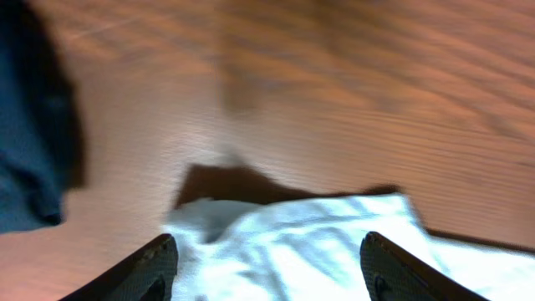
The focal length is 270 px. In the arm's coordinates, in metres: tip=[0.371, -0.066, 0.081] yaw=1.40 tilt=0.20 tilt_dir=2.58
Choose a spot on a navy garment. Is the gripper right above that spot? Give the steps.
Navy garment: pixel (38, 145)
Going straight down, the gripper lands at: (257, 163)
Error right in the picture ≈ -0.116 m
Error up in the picture ≈ 0.021 m
Picture right, in the arm's axes = (cos(yaw), sin(yaw)) = (cos(1.40), sin(1.40)) = (0.170, 0.985)
Picture up, in the arm's axes = (-sin(yaw), cos(yaw)) = (-0.985, 0.170)
Move = error right × picture right + error up × picture up = -0.116 × (0.170, 0.985) + 0.021 × (-0.985, 0.170) = (-0.040, -0.111) m
Goal = tip + move = (0.371, -0.066) + (-0.040, -0.111) = (0.331, -0.177) m
Length of the move = √((-0.040)² + (-0.111)²) = 0.118 m
Lined up (within 0.02 m)? 0.118 ≥ 0.02, so no
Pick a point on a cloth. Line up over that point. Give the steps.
Cloth: pixel (273, 252)
Going straight down, the gripper lands at: (257, 163)
Error right in the picture ≈ 0.011 m
Error up in the picture ≈ -0.063 m
Picture right, in the arm's axes = (cos(yaw), sin(yaw)) = (cos(1.40), sin(1.40)) = (0.170, 0.985)
Picture up, in the arm's axes = (-sin(yaw), cos(yaw)) = (-0.985, 0.170)
Move = error right × picture right + error up × picture up = 0.011 × (0.170, 0.985) + (-0.063) × (-0.985, 0.170) = (0.064, 0.000) m
Goal = tip + move = (0.371, -0.066) + (0.064, 0.000) = (0.435, -0.066) m
Length of the move = √(0.064² + 0.000²) = 0.064 m
Lined up to begin with (within 0.02 m)? 0.064 ≥ 0.02, so no
